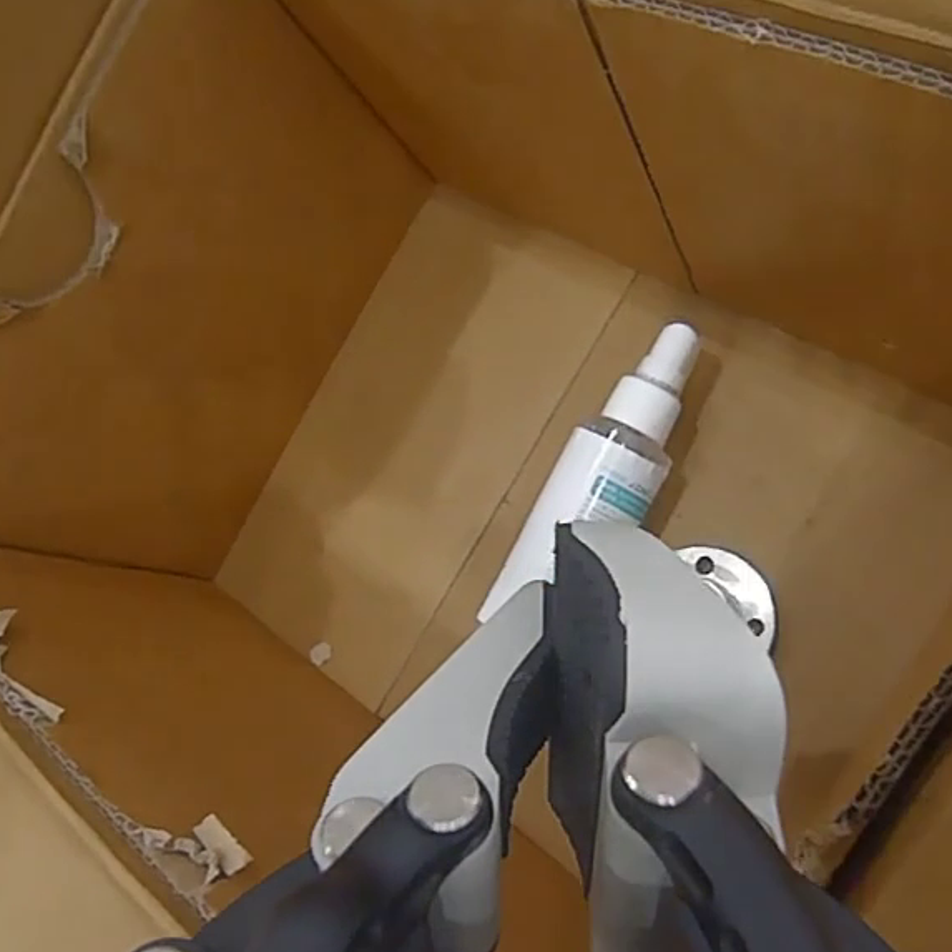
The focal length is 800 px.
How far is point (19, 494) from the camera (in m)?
0.278
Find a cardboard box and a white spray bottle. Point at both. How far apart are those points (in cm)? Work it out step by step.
Cardboard box: at (190, 268), depth ≈ 28.5 cm
White spray bottle: at (612, 469), depth ≈ 28.6 cm
Gap across the image ≈ 16.8 cm
Depth gap = 28.6 − 28.5 = 0.1 cm
Distance = √(gap across the image² + depth gap²) = √(16.8² + 0.1²) = 16.8 cm
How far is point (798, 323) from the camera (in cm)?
28.5
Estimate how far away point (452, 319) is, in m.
0.353
